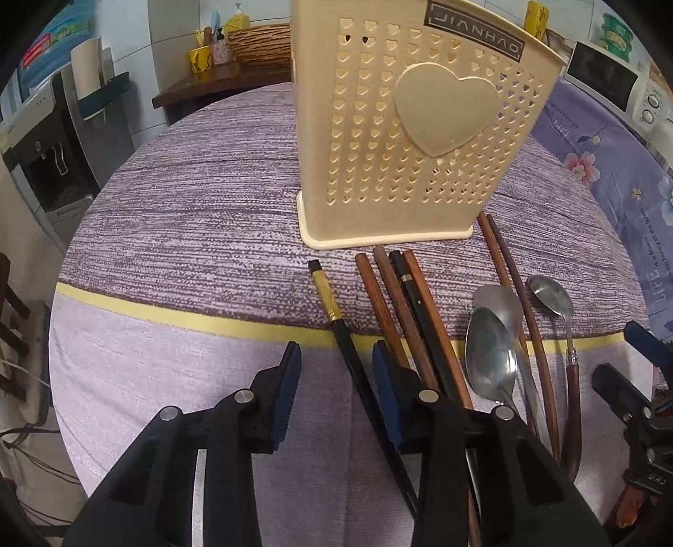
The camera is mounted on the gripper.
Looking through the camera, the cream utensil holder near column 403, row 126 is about 10cm away.
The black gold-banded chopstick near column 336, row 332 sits 13cm from the camera.
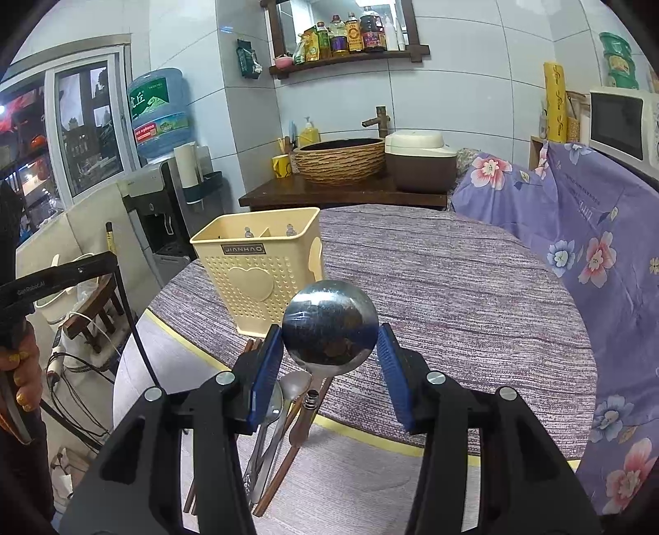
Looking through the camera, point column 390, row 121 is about 103cm away.
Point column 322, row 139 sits 118cm from the camera.
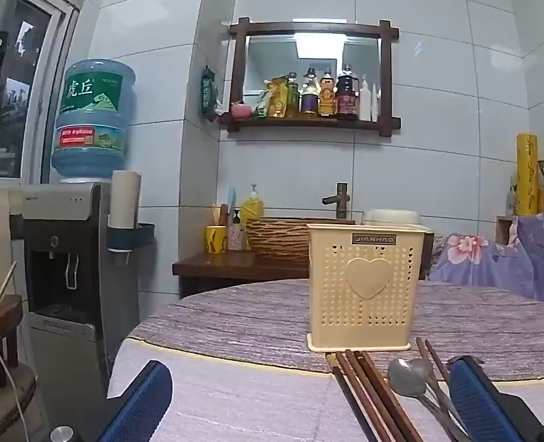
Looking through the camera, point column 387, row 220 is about 96cm away.
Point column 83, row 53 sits 116cm from the camera.
